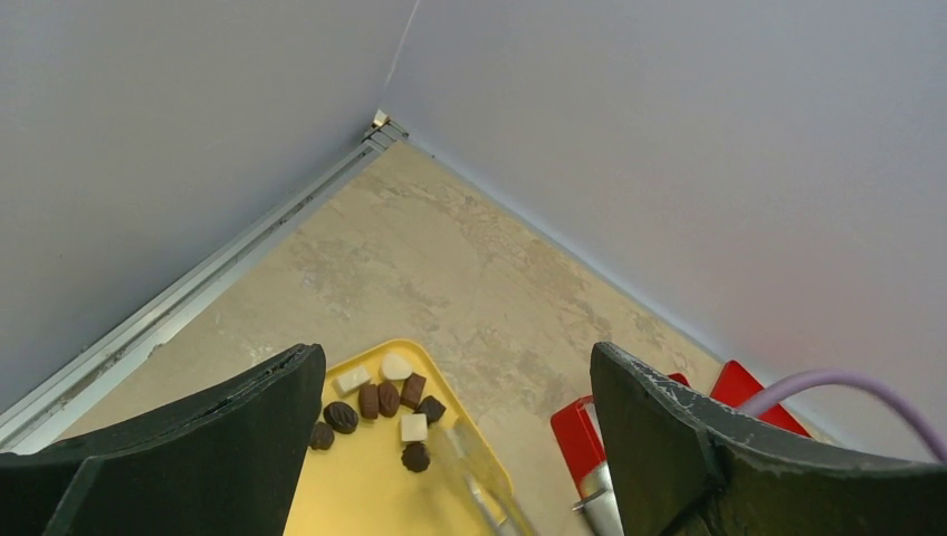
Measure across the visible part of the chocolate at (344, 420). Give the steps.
Physical size ≈ 3.5 cm
Opposite edges: (328, 404), (354, 430)
Apparent size = √((354 − 328)² + (430 − 404)²) = 37 px
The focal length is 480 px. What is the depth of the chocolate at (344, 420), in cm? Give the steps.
Depth = focal length × physical size ÷ apparent size = 480 × 3.5 ÷ 37 = 45.4 cm
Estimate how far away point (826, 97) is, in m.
0.56
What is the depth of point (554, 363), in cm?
64.2
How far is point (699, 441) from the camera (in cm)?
7.7
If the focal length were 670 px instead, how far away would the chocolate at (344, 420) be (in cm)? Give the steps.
Depth = focal length × physical size ÷ apparent size = 670 × 3.5 ÷ 37 = 63.4 cm
